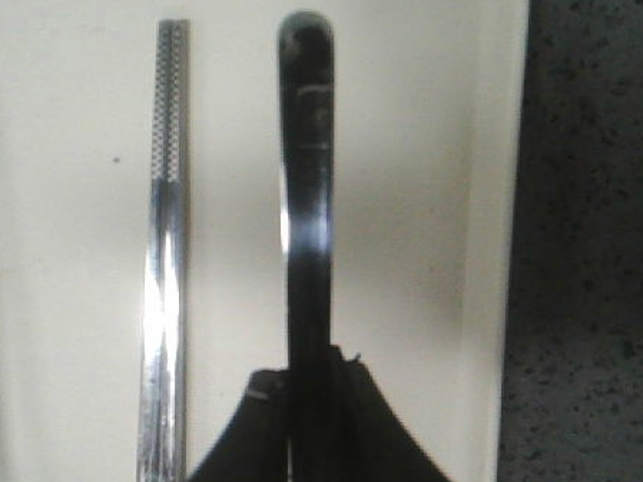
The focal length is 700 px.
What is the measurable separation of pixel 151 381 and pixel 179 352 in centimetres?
1.2

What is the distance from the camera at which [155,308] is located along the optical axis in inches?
7.55

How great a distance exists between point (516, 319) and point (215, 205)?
0.09 metres

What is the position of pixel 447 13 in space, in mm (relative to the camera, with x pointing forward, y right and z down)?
(176, 31, -57)

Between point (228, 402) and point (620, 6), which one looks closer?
point (620, 6)

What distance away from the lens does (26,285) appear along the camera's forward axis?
7.60 inches

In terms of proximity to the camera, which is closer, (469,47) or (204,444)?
(469,47)

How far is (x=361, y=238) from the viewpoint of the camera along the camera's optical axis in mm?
186

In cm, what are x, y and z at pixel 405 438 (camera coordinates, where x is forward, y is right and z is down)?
(9.0, 1.1, 2.5)

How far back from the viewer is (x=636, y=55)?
0.18m

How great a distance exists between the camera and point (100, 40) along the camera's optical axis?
18.1 centimetres

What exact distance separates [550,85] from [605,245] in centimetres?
4.4

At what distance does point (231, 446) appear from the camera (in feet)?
0.29

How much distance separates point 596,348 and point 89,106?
14.8 cm

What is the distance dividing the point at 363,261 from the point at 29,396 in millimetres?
102

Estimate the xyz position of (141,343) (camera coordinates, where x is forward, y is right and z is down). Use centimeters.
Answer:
(19.4, -5.0, 2.8)

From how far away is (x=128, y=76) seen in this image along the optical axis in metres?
0.18

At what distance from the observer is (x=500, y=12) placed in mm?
171

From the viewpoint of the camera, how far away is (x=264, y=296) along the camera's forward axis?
7.49 inches

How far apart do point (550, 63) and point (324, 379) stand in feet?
0.38
